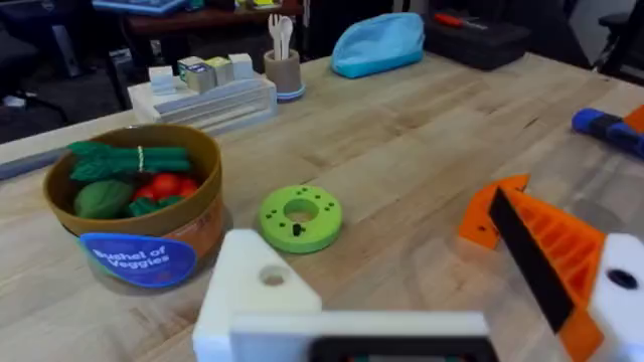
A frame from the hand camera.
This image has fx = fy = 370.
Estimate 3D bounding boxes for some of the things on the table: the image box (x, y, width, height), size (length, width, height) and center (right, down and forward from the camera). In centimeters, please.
blue coaster: [79, 233, 117, 55]; [7.3, 1.2, 8.0]; [-14.2, 6.9, 29.7] cm
green round disc: [259, 185, 83, 68]; [8.4, 8.1, 2.8]; [-2.2, 4.0, 38.4] cm

